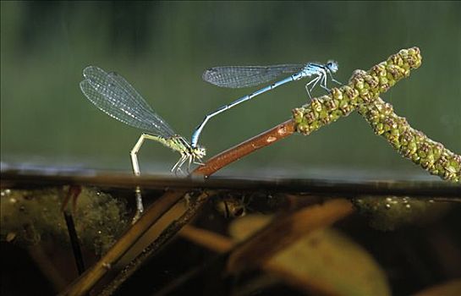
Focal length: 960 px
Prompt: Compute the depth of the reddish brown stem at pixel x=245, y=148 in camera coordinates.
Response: 16.6 centimeters.

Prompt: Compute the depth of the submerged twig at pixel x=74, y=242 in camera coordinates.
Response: 16.7 centimeters.

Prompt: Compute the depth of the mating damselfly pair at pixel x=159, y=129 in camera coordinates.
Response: 19.6 centimeters.

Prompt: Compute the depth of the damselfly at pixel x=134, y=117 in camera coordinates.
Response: 19.9 centimeters.

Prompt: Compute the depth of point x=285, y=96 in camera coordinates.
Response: 27.1 centimeters.

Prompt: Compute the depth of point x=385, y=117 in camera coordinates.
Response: 16.2 centimeters.

